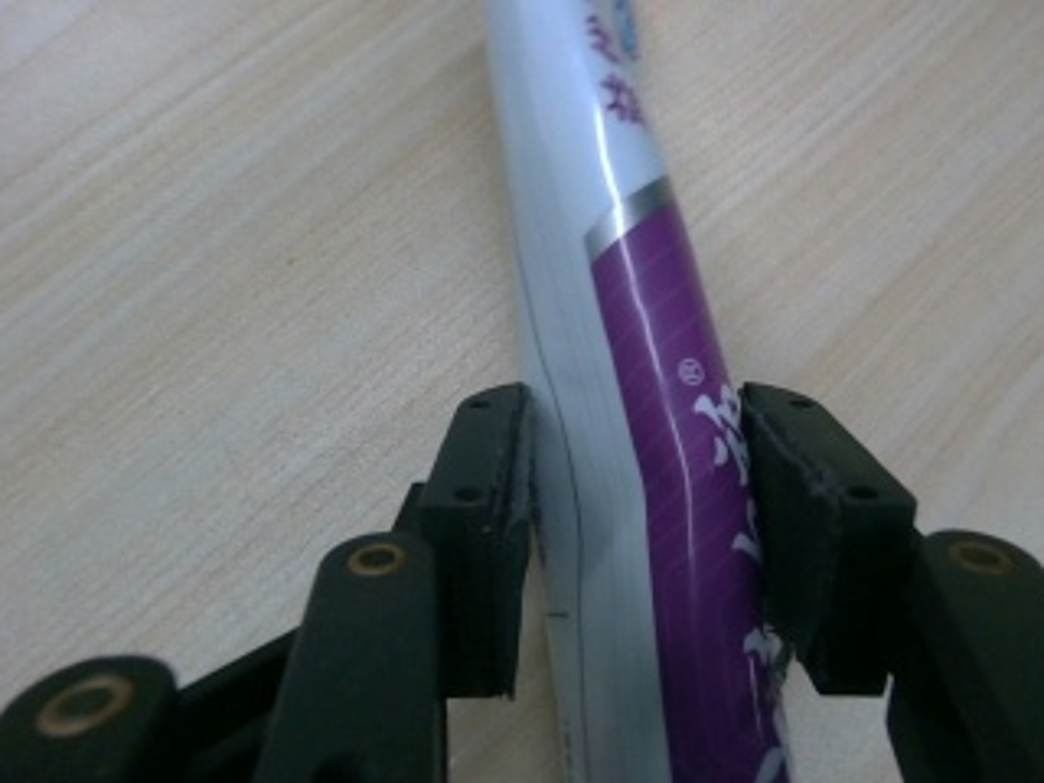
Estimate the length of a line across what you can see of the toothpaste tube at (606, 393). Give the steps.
Physical size: about 2.5 cm
Opposite edges: (537, 401), (729, 379)
Apparent size = sqrt((729 - 537)^2 + (401 - 379)^2) = 193 px
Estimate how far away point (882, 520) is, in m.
0.07
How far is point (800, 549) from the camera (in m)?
0.07
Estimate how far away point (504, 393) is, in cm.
9.5
